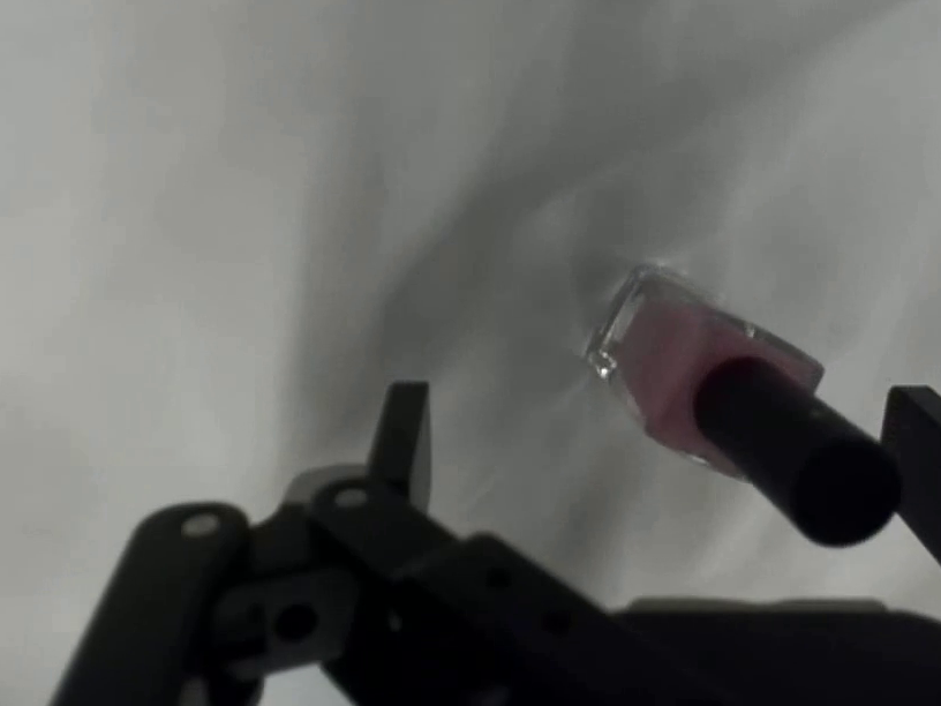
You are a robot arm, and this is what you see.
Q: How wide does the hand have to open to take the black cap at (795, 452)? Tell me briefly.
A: 1.7 cm, roughly.
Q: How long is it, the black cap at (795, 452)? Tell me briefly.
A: close to 3.8 cm
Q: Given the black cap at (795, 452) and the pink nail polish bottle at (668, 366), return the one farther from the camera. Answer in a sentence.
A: The farther one is the pink nail polish bottle.
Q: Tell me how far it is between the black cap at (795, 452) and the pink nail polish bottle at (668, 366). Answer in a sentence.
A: I'd say 3.7 cm.
